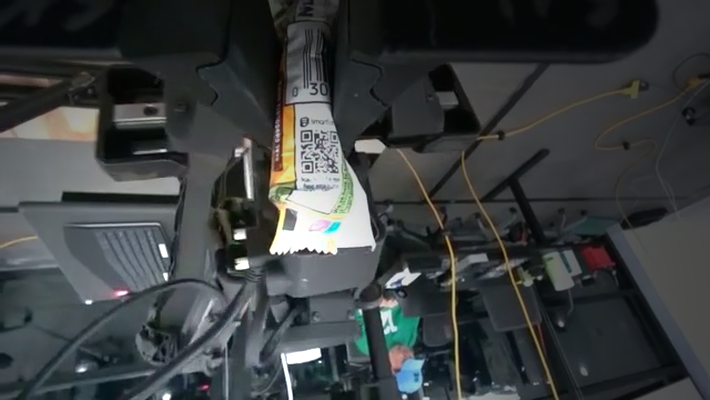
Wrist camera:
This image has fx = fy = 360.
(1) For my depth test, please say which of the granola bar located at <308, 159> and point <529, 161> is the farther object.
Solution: point <529, 161>
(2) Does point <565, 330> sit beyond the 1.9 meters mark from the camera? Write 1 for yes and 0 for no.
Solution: 1
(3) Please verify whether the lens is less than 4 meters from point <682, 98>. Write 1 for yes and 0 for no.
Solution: 1
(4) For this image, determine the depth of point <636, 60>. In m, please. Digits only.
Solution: 2.07
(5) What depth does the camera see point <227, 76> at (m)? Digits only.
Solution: 0.06
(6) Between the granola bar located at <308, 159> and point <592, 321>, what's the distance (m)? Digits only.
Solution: 5.22
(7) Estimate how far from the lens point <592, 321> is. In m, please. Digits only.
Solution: 4.19
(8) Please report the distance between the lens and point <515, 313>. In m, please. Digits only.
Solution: 3.41
